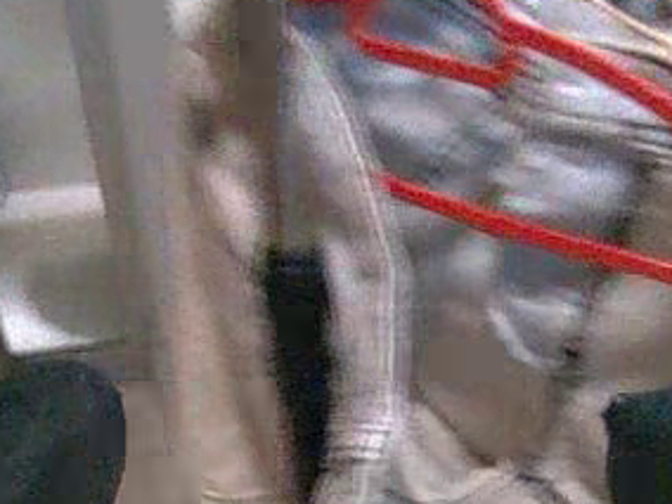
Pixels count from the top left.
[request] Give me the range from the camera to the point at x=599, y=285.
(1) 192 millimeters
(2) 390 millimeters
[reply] 2
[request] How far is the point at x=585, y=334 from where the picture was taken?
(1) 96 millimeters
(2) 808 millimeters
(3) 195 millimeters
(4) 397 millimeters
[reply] 4
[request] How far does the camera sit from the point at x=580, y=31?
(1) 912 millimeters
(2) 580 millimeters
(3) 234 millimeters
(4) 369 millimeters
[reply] 4
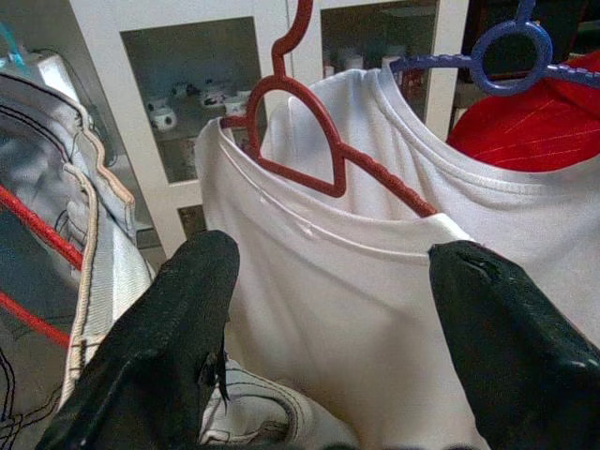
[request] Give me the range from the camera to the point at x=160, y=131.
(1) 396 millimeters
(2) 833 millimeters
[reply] 2
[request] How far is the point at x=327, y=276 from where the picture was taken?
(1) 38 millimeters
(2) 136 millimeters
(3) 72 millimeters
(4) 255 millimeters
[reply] 4
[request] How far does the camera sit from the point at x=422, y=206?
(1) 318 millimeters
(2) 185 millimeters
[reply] 2
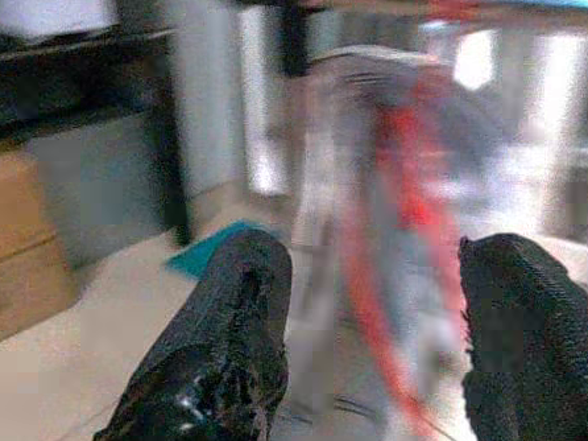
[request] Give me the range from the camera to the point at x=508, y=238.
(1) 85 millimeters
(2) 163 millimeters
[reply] 1
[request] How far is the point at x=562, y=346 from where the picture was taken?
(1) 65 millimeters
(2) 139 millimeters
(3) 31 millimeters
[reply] 1
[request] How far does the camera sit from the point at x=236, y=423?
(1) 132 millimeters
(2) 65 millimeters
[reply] 2
